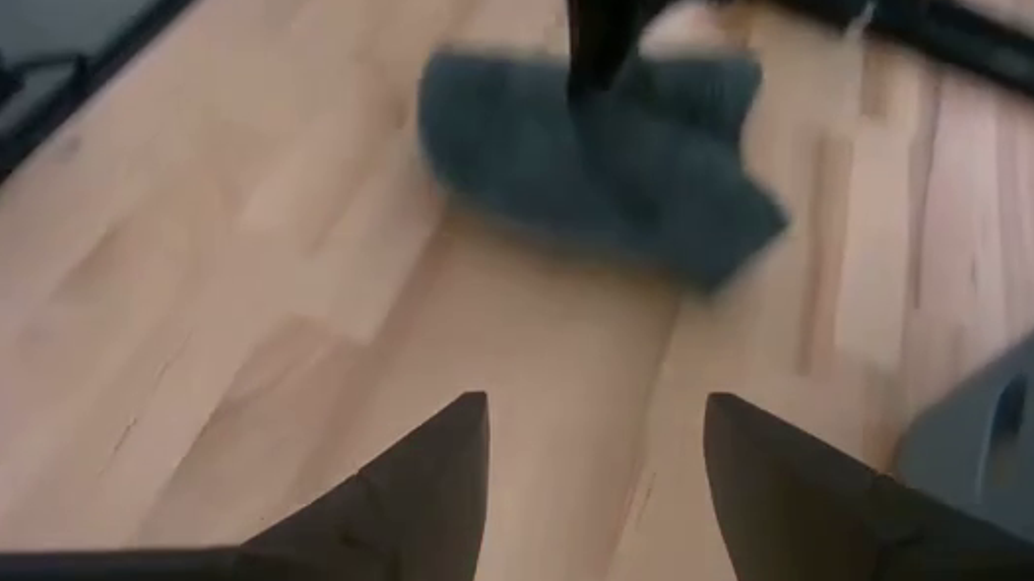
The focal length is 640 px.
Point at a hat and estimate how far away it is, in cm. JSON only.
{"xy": [595, 140], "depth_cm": 33.5}
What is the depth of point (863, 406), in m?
0.346
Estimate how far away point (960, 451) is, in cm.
26.9
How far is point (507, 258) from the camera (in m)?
0.344
